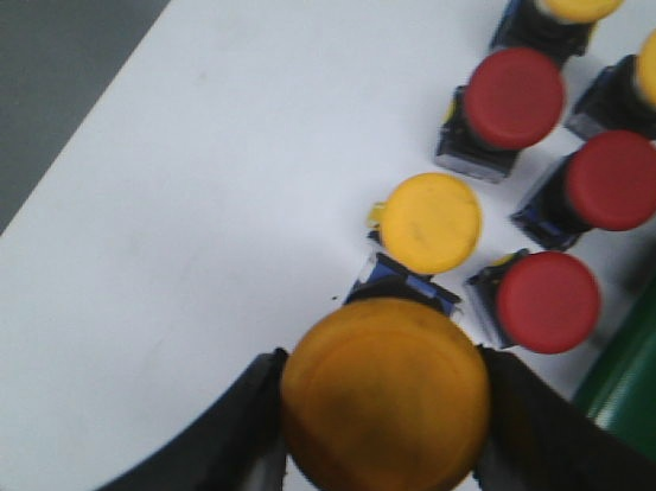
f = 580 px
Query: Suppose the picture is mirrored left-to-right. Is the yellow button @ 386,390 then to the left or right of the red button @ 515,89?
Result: right
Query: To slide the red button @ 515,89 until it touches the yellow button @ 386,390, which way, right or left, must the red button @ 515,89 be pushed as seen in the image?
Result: left
